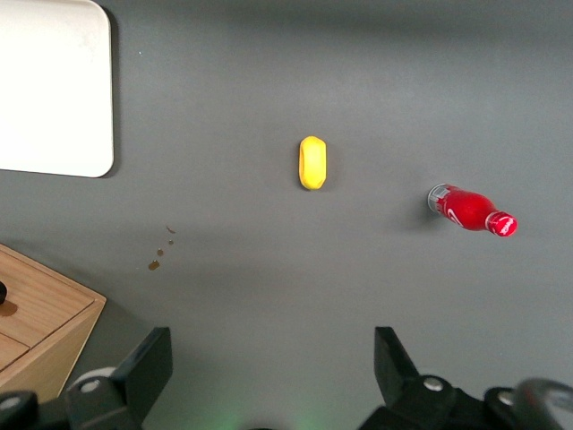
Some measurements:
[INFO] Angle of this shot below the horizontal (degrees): 78
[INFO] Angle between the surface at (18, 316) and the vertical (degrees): 7
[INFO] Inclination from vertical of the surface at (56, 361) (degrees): 5
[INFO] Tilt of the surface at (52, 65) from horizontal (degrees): 0
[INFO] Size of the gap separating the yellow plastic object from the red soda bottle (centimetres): 18
